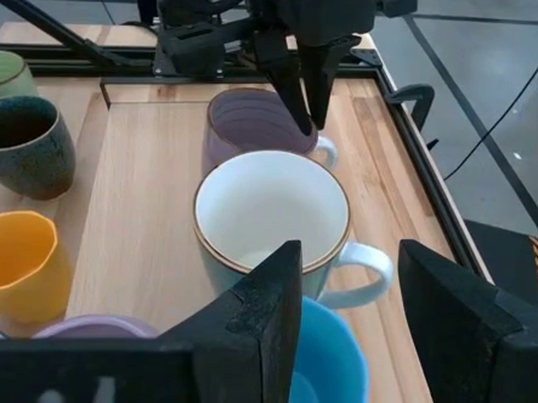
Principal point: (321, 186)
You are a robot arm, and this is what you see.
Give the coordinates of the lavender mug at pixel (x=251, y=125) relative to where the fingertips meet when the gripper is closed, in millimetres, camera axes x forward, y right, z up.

(225, -66, 69)

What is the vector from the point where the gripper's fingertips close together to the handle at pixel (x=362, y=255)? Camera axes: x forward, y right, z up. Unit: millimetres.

(133, 16, -24)

